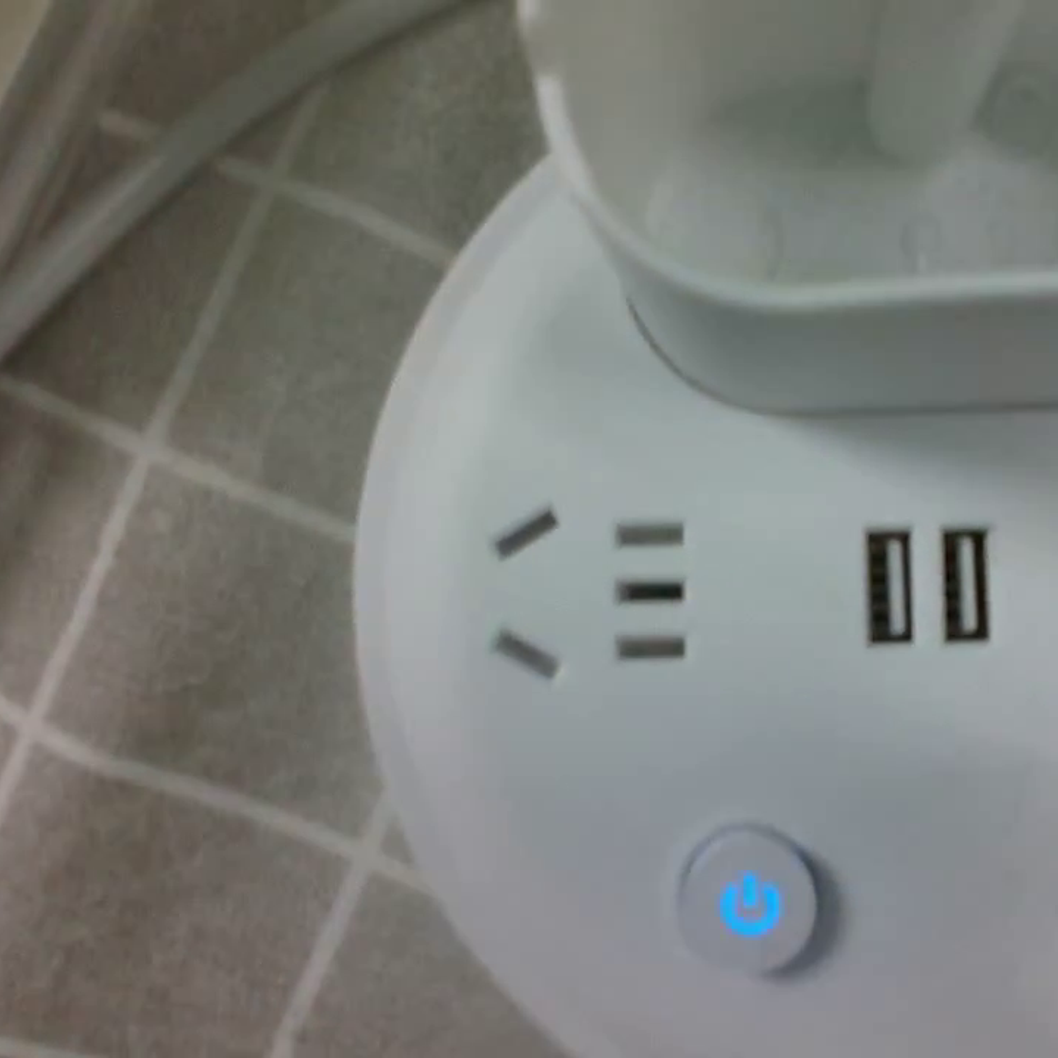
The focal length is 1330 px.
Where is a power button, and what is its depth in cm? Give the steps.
Position in the image: (750, 891)
Edges: (747, 828), (747, 972)
Apparent size = 972 - 828 = 144 px
Actual size ≈ 1.5 cm
Distance from the camera = focal length × actual size / apparent size = 1330 × 1.5 / 144 = 13.9 cm
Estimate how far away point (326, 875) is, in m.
0.18
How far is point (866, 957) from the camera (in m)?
0.15
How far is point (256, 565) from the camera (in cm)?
17.9
